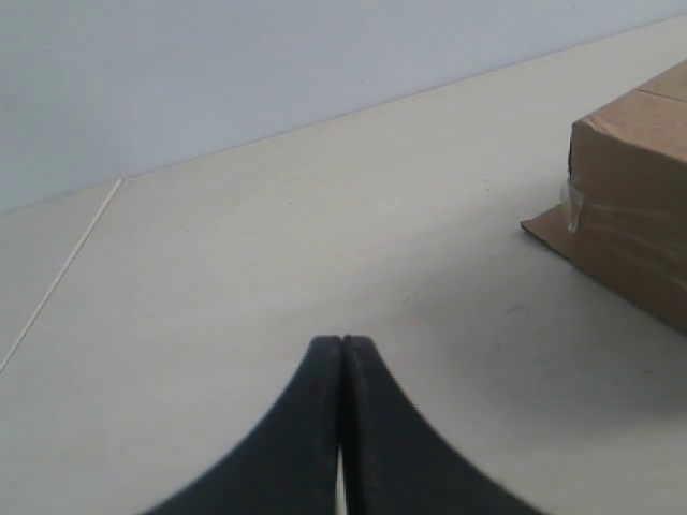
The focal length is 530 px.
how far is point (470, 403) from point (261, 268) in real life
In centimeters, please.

22.2 cm.

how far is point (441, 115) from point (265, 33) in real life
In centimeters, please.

21.5 cm.

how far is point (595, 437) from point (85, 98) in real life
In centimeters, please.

61.5 cm.

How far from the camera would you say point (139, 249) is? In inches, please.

21.3 in.

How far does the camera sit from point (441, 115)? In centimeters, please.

58.0 cm.

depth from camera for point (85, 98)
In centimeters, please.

62.4 cm.

